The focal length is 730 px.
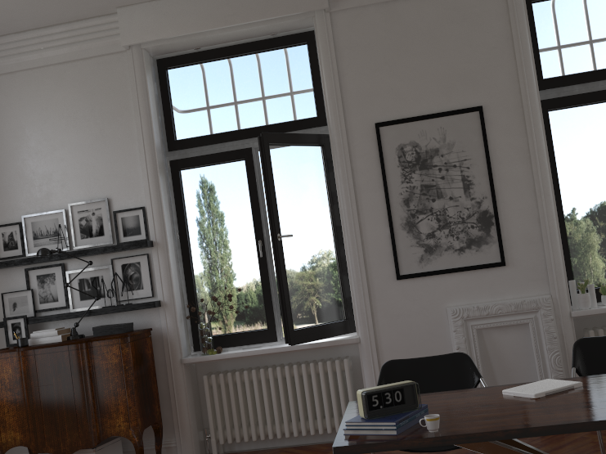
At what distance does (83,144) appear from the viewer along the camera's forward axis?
646 cm

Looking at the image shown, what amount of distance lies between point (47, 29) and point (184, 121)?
1.45 meters

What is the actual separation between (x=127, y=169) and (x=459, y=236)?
2.92 metres

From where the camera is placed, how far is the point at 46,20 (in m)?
6.38

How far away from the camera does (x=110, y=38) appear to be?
253 inches

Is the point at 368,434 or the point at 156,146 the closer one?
the point at 368,434

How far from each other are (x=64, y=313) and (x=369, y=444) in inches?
158

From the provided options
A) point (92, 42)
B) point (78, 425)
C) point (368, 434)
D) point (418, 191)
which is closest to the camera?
point (368, 434)

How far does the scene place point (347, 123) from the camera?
20.2 ft

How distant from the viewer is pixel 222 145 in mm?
6560

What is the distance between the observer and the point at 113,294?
6.23 m

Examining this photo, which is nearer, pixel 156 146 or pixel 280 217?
pixel 280 217

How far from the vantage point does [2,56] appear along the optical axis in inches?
259

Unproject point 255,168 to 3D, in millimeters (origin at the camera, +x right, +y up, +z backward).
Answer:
(-426, 519, -6508)

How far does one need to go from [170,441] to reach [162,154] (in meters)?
2.54

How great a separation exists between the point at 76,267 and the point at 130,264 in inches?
20.3

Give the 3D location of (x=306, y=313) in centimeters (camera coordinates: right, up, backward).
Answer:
(3, -72, -599)

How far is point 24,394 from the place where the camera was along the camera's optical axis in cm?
570

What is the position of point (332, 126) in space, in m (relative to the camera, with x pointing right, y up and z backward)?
(0.25, 0.85, -6.15)

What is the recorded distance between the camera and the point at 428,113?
239 inches

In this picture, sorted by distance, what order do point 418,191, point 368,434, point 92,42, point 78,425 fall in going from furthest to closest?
point 92,42
point 418,191
point 78,425
point 368,434

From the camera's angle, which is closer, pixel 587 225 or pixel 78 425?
pixel 78 425

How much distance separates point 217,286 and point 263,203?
86cm
